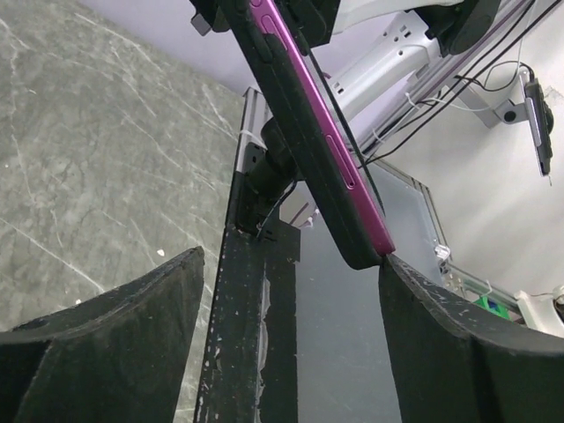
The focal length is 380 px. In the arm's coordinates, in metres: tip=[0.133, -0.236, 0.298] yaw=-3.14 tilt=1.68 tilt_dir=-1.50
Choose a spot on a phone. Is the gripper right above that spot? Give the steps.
Phone: pixel (345, 200)
Where the gripper would land: (291, 258)
Gap right in the image ≈ 0.002 m
Gap up in the image ≈ 0.004 m
Image right, in the arm's axes = (cos(yaw), sin(yaw)) = (cos(-3.14), sin(-3.14)) = (-1.000, -0.002)
Image up, in the arm's axes = (-sin(yaw), cos(yaw)) = (0.002, -1.000)
Move = gap right × image right + gap up × image up = 0.002 × (-1.000, -0.002) + 0.004 × (0.002, -1.000) = (-0.002, -0.004) m
Goal = tip + move = (0.133, -0.236) + (-0.002, -0.004) = (0.131, -0.240) m
Distance to move = √((-0.002)² + (-0.004)²) = 0.004 m
Lined up (within 0.02 m)? 0.004 < 0.02, so yes
